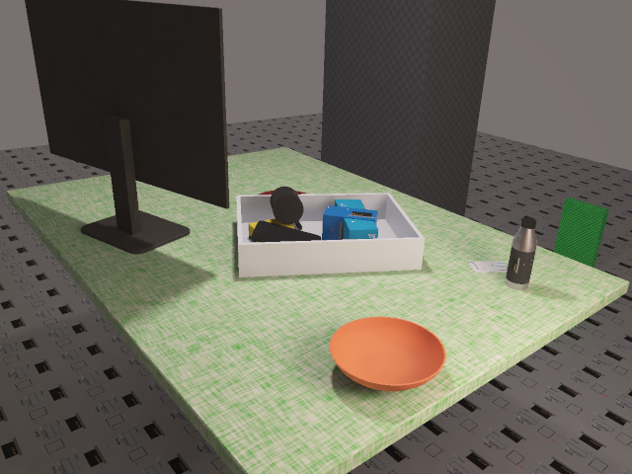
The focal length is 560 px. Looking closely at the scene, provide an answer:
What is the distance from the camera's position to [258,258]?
1.167 meters

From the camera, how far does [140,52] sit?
45.60 inches

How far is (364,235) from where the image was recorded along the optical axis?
49.21 inches

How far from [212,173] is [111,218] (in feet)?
1.373

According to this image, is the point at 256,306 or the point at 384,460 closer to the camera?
the point at 256,306

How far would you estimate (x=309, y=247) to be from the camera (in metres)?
1.173

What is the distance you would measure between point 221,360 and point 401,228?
60.3 cm

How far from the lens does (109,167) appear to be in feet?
4.428

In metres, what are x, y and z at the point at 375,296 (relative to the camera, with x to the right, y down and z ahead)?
(0.121, 0.120, 1.117)

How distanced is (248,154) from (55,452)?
1.152m

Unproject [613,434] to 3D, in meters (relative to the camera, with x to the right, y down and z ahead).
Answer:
(1.035, 0.686, 1.881)

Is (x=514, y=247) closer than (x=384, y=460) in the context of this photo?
Yes

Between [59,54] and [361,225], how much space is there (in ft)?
2.626

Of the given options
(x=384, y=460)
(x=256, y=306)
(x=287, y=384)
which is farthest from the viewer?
(x=384, y=460)

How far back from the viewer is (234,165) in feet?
6.270

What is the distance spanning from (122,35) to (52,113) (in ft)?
1.200

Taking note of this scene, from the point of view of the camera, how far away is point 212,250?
4.251 ft

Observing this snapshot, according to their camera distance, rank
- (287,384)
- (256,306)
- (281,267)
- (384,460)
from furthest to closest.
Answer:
(384,460), (281,267), (256,306), (287,384)

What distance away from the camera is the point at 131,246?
1280 mm

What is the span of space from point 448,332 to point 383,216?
54.0 centimetres

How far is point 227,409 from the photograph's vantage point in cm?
81.2

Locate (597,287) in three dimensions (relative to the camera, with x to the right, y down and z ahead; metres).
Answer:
(0.610, 0.110, 1.174)
